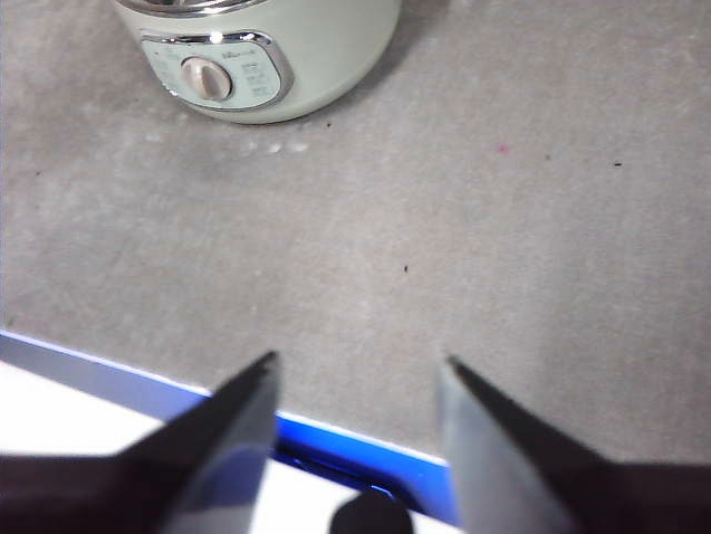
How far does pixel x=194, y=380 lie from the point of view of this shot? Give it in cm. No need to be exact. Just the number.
39
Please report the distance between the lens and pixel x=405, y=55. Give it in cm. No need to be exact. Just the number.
48
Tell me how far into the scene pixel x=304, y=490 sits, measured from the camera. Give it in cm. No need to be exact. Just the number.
35
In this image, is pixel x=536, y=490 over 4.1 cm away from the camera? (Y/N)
Y
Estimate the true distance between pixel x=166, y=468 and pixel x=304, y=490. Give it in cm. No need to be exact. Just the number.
31
